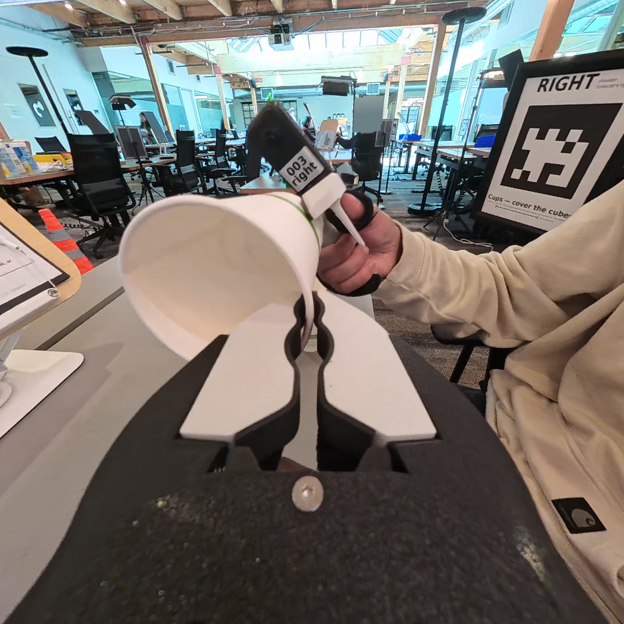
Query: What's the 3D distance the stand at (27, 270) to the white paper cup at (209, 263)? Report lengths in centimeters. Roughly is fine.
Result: 40
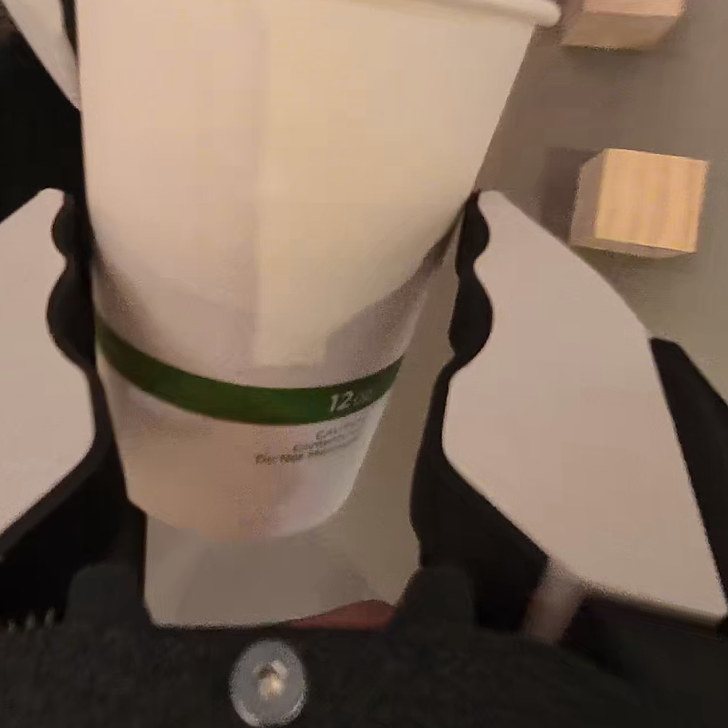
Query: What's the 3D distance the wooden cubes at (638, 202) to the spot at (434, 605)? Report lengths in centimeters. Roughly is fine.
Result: 26
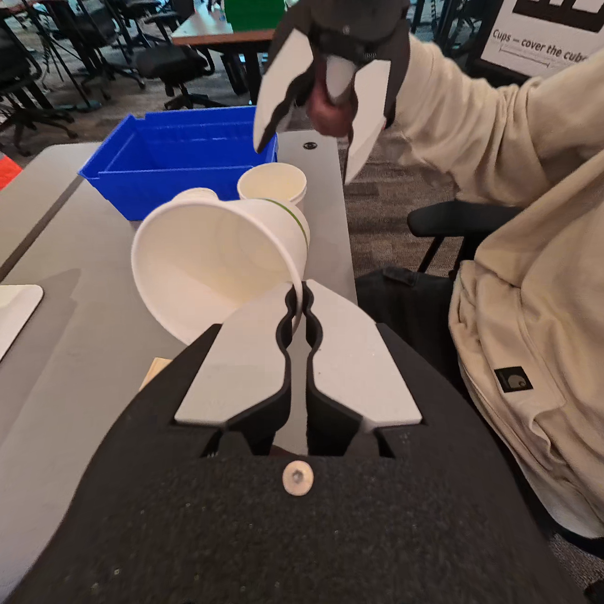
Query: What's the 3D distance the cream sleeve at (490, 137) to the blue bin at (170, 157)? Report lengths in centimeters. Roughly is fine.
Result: 60
